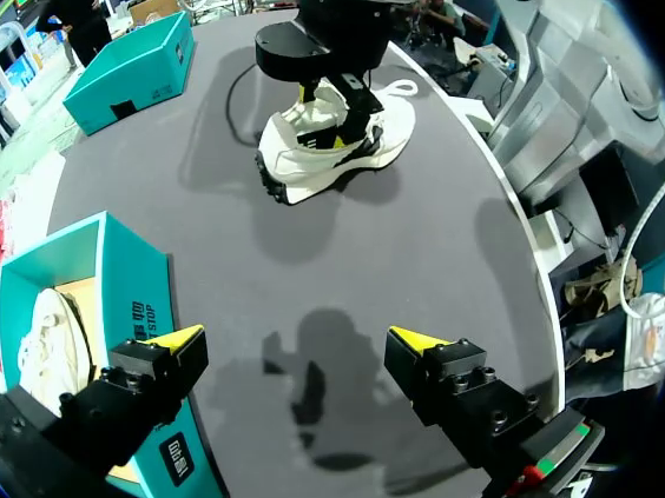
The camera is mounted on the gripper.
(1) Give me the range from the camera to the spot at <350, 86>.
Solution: 18.9 centimeters.
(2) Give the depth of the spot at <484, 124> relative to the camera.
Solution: 84.5 centimeters.
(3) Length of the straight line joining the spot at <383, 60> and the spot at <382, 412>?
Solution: 77.8 centimeters.
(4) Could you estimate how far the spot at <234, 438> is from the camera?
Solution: 22.7 centimeters.
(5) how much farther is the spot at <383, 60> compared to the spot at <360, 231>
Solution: 19.3 centimeters.
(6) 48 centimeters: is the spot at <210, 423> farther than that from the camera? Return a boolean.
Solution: False
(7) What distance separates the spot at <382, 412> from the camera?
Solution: 26.3 centimeters.
